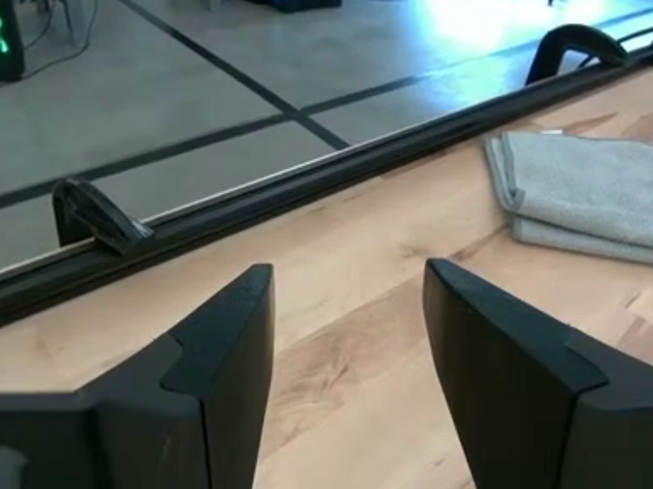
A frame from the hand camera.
### The gripper needs to line up with the cloth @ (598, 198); what side-to-side move does that take?
Right: 20.8 cm.

